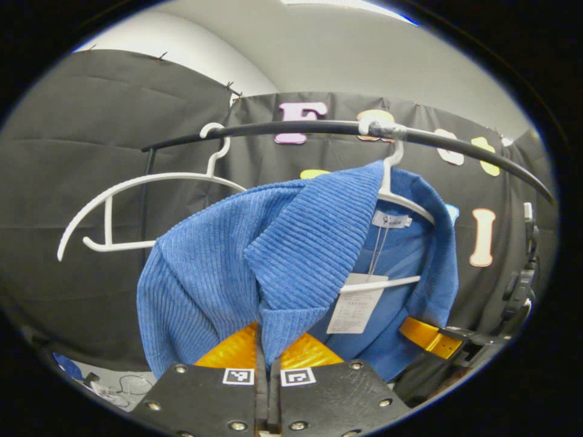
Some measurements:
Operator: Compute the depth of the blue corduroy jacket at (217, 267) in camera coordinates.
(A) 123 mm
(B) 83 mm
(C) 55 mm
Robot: (A)
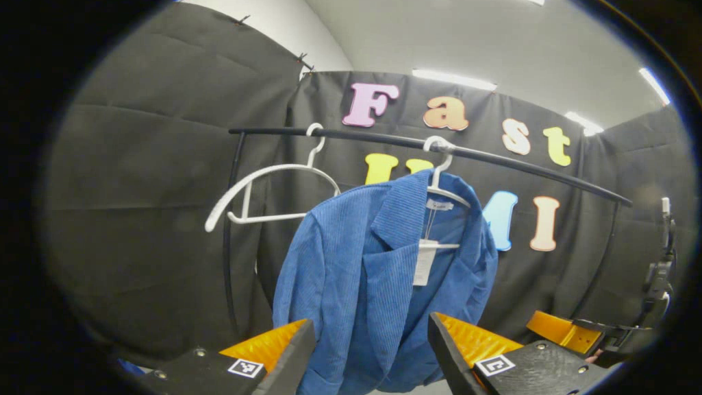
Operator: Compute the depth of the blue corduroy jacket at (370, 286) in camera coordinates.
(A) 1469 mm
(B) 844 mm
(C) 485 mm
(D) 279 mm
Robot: (D)
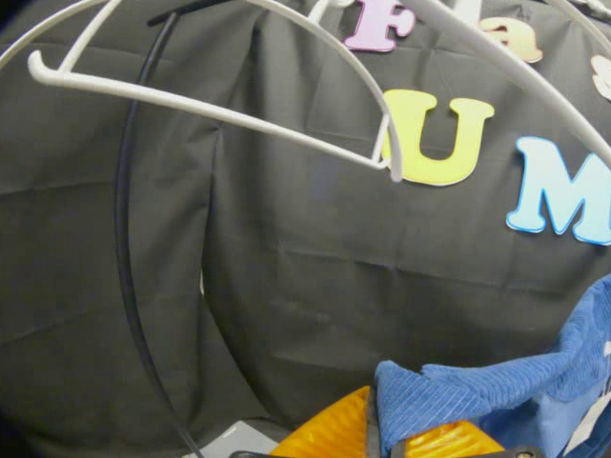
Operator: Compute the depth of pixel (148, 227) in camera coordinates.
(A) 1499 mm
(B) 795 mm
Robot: (B)
